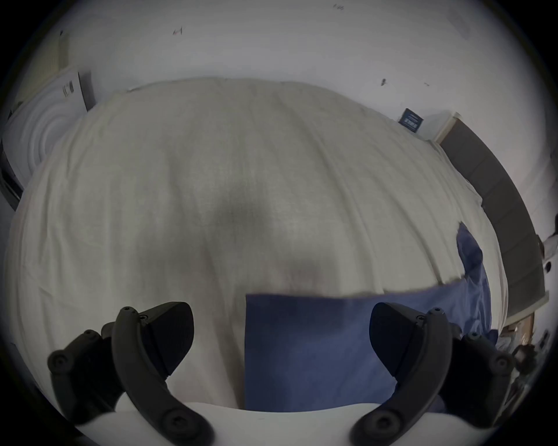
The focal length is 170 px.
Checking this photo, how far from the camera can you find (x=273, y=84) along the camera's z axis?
446mm

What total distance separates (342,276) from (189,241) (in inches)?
5.56

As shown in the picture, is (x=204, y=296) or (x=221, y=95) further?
(x=221, y=95)

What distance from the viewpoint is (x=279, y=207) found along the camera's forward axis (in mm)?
167

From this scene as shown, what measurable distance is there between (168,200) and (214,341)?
13.8 cm

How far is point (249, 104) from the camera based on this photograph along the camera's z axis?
299 mm

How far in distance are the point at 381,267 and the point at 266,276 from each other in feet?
0.418

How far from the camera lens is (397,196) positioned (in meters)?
0.234

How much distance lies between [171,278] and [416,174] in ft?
1.694

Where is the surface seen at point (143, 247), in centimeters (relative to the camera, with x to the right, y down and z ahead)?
(-12.3, 2.2, 11.6)

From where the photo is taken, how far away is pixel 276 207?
166 mm

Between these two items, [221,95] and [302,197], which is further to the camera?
[221,95]

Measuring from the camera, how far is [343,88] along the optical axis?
1.913 feet

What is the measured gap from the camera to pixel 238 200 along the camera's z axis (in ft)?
0.529

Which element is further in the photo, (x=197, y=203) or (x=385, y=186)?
(x=385, y=186)

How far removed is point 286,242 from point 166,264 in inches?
4.21

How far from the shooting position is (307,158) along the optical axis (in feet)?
0.726

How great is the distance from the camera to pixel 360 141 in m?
0.308

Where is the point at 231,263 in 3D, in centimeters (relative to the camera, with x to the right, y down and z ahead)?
(-3.9, 3.2, 12.9)

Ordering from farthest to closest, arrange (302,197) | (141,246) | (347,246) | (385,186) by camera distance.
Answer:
1. (385,186)
2. (302,197)
3. (347,246)
4. (141,246)

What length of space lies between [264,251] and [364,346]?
12.8 centimetres

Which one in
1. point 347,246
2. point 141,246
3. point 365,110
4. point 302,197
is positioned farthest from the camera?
point 365,110

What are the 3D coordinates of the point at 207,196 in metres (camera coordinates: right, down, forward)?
(-0.073, -0.028, 0.156)
